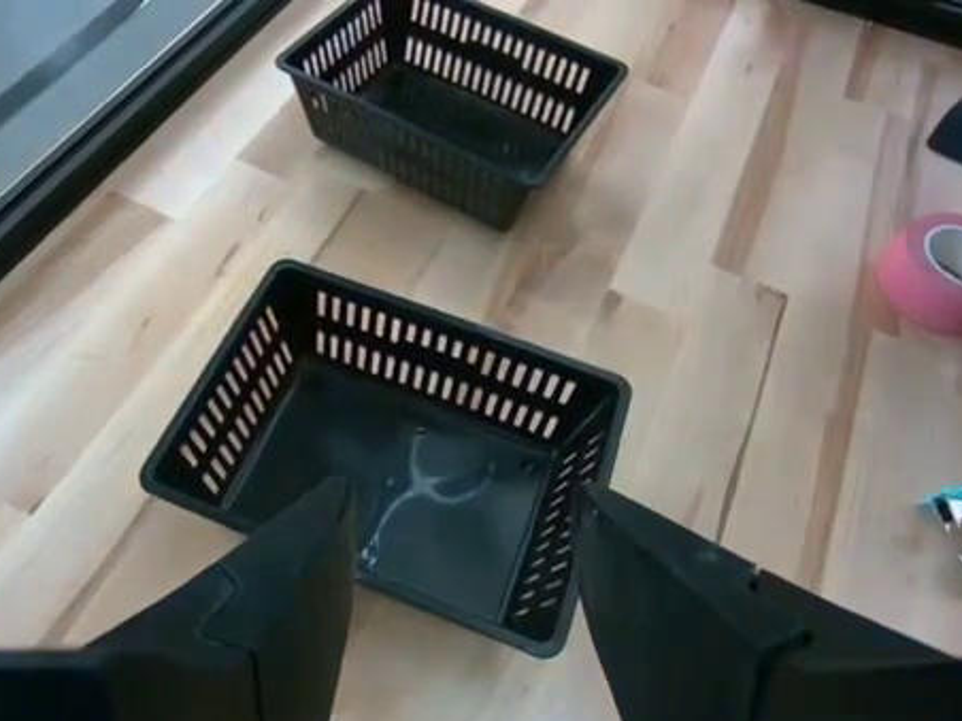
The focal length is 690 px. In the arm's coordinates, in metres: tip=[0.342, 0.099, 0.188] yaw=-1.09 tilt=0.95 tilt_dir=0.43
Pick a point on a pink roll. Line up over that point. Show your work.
Pink roll: pixel (946, 258)
Spot straight below the gripper: (401, 711)
Error right in the image ≈ 0.294 m
Error up in the image ≈ 0.219 m
Image right, in the arm's axes = (cos(yaw), sin(yaw)) = (cos(-1.09), sin(-1.09)) = (0.462, -0.887)
Image up, in the arm's axes = (-sin(yaw), cos(yaw)) = (0.887, 0.462)
Move = error right × image right + error up × image up = 0.294 × (0.462, -0.887) + 0.219 × (0.887, 0.462) = (0.330, -0.160) m
Target = tip + move = (0.342, 0.099) + (0.330, -0.160) = (0.672, -0.061) m
Length of the move = √(0.330² + (-0.160)²) = 0.367 m
Lined up before the move (within 0.02 m)? 0.367 ≥ 0.02, so no
